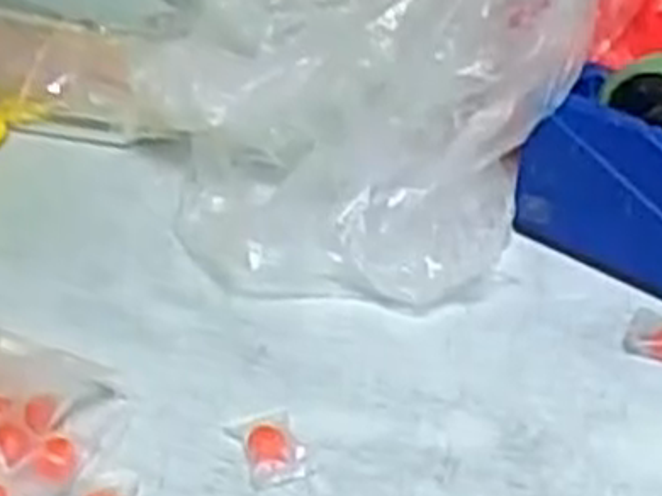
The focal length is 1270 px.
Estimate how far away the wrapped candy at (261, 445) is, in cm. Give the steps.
Edges: (253, 416), (285, 482)
True span ≈ 3.8 cm
Span in pixels = sqrt((285 - 253)^2 + (482 - 416)^2) = 73 px
Distance from the camera = focal length * true span / span in pixels = 1270 * 3.8 / 73 = 66.1 cm
